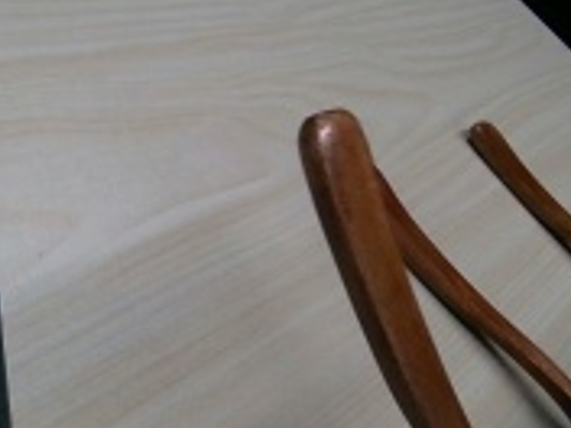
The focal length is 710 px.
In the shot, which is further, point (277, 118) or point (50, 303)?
point (277, 118)

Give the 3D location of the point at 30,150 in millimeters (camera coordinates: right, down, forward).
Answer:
(-66, -16, 180)

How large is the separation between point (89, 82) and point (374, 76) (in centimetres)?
14.1

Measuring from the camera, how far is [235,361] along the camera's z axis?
169mm

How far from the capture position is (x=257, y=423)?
0.529ft

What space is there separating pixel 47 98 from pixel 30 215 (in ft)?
0.144

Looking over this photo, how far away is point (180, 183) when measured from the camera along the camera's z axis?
0.201 m

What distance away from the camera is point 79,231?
170 millimetres

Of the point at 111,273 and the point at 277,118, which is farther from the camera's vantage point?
the point at 277,118

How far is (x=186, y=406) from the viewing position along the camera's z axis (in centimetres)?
15.4

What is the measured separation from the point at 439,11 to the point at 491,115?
0.280 ft

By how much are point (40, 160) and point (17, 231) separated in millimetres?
26

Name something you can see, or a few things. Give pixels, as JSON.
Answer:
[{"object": "handle", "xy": [381, 280]}]

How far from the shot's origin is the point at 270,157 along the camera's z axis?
0.764ft

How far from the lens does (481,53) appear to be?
15.60 inches

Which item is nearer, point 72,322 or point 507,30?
point 72,322

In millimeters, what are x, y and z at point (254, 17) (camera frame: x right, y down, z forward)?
(-13, -77, 288)

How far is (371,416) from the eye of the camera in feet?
0.597
